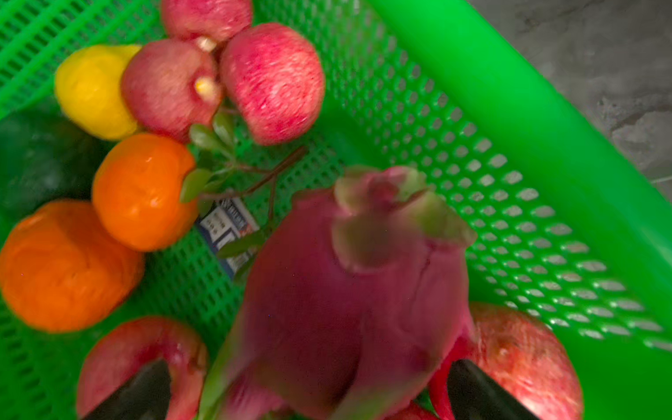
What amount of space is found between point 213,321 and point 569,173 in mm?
186

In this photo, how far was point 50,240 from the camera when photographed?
13.6cm

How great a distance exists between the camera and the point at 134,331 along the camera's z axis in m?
0.139

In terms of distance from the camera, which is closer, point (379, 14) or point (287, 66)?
point (379, 14)

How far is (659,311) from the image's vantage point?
95mm

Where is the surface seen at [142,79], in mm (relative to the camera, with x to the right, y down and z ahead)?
(-103, -65, 148)

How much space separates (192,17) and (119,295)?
0.148 metres

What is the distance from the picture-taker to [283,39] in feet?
0.477

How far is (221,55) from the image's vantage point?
0.501 ft

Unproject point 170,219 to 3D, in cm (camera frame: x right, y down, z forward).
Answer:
(-8.6, 0.4, 14.6)

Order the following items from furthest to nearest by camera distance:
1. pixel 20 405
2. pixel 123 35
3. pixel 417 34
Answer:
pixel 123 35 → pixel 20 405 → pixel 417 34

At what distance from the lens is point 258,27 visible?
0.148 m

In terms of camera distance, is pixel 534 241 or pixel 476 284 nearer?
pixel 534 241

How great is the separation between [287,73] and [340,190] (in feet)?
0.239

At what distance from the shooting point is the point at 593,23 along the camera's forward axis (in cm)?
19.7

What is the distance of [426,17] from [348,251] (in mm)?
78

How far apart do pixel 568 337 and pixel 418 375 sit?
0.090 metres

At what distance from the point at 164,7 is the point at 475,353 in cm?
22.9

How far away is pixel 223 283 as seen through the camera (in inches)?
7.20

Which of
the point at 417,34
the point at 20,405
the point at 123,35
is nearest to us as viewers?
the point at 417,34

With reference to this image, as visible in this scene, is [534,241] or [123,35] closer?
[534,241]

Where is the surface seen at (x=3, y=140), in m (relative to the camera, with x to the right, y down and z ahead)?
(-0.187, -0.036, 0.150)

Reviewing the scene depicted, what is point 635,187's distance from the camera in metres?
0.091
